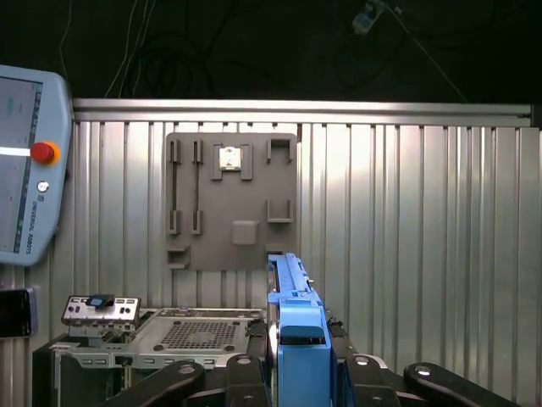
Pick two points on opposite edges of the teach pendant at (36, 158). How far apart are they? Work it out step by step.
True size ≈ 29.1 cm
Endpoints: (36, 70), (36, 263)
Size in pixels = 263 - 70 = 193 px
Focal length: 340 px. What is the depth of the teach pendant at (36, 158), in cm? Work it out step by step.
Depth = focal length * true size / size in pixels = 340 * 29.1 / 193 = 51.3 cm
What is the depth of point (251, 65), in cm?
135.8
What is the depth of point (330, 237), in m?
0.542
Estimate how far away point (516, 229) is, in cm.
54.7
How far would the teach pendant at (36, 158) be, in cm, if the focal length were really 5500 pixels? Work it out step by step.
Depth = focal length * true size / size in pixels = 5500 * 29.1 / 193 = 829.3 cm
